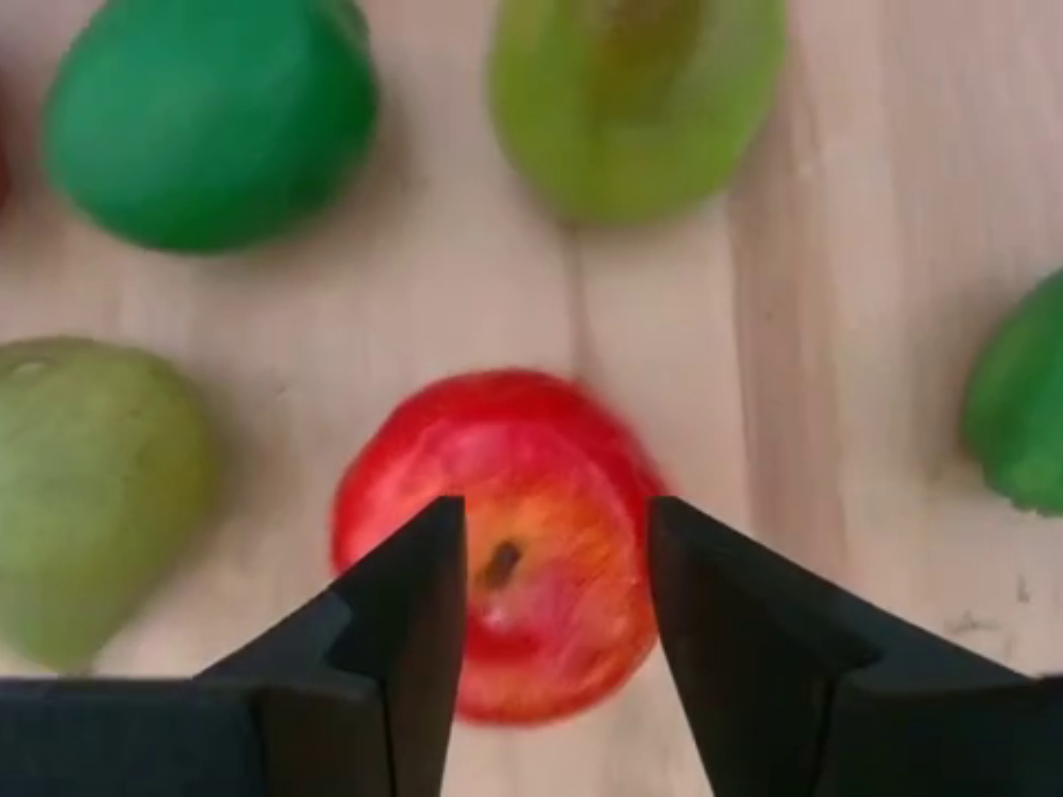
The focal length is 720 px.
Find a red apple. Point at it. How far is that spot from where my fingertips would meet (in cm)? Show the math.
Where the fingertips would meet: pixel (554, 530), depth ≈ 11.0 cm
Red apple: pixel (501, 536), depth ≈ 14.1 cm
Forward = object depth - fingertip depth = 14.1 - 11.0 = 3.1 cm
Right of the fingertips ≈ -0.7 cm
Down from the fingertips ≈ 0.7 cm
Straight-line distance = sqrt(forward^2 + right^2 + down^2) = sqrt(3.1^2 + (-0.7)^2 + 0.7^2) = 3.3 cm
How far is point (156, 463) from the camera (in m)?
0.17
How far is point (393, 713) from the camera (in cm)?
6.1
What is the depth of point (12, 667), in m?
0.23
